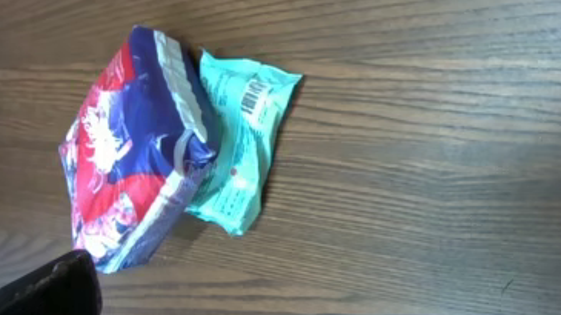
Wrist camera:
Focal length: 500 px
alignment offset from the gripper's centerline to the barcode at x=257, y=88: left: 5.8 cm; down: 7.2 cm
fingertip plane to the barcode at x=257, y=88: 25.5 cm
